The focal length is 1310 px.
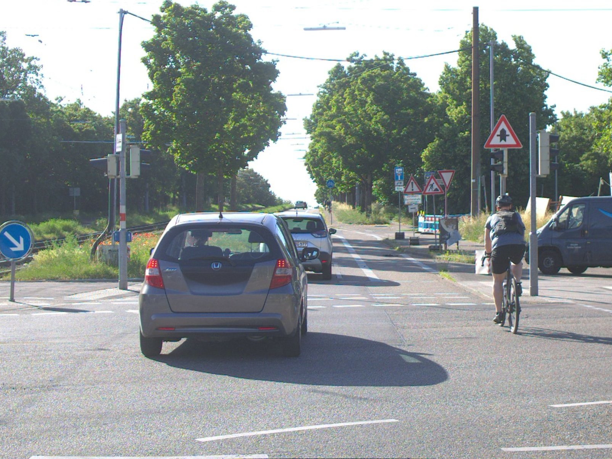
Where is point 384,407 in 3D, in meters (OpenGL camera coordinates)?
(0.59, -1.32, -9.81)

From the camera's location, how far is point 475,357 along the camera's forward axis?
43.6 ft

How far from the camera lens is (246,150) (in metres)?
58.4

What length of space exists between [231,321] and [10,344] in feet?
9.96

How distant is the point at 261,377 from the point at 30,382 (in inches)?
80.0

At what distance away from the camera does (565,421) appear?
29.6 feet

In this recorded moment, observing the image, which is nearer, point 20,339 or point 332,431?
point 332,431

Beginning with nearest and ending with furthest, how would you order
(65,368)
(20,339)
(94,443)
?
1. (94,443)
2. (65,368)
3. (20,339)

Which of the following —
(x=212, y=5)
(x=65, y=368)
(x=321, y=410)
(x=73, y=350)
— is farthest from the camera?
(x=212, y=5)

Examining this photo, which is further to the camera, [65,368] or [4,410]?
[65,368]

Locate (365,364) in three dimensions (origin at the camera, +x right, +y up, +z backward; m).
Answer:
(0.57, -1.29, -12.59)

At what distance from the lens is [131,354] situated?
13046 millimetres

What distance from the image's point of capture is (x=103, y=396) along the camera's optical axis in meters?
10.4

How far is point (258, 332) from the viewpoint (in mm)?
12649

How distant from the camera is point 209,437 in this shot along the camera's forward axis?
8.48m

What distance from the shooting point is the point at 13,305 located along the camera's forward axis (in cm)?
2026

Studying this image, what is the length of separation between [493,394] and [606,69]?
58.9 meters

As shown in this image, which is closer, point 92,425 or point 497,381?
point 92,425

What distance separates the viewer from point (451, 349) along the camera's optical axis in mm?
14253

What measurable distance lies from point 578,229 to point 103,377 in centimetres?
2575

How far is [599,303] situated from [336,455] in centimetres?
1437

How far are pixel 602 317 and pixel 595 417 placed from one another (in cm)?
960

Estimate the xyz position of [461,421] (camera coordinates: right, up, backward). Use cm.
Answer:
(109, -133, -915)
